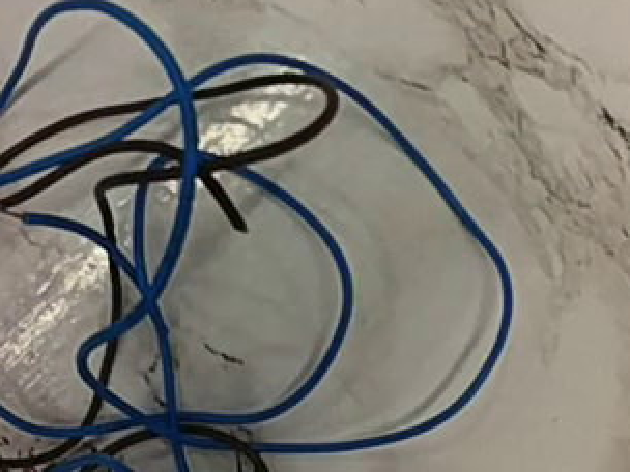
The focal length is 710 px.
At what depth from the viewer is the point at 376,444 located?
0.144 metres

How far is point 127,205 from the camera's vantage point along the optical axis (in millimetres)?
135

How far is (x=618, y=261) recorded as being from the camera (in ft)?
0.513

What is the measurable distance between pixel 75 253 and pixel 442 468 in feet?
0.288

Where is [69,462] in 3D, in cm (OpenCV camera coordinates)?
(-4.9, 4.5, 13.2)

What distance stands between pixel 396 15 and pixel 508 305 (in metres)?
0.067

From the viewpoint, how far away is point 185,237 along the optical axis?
5.39 inches

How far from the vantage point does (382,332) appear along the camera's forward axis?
0.145m

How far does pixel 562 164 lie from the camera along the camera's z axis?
0.504 feet

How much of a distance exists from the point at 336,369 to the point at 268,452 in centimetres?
2.2

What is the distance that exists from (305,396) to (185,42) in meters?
0.075

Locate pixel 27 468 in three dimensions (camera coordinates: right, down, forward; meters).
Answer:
(-0.057, 0.047, 0.130)

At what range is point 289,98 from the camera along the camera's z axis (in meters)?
0.142

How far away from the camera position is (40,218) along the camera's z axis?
0.431 ft

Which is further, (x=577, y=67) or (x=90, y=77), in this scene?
(x=577, y=67)

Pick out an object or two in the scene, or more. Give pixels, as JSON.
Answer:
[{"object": "black cable", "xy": [146, 177]}]

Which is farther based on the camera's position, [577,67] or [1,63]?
[577,67]
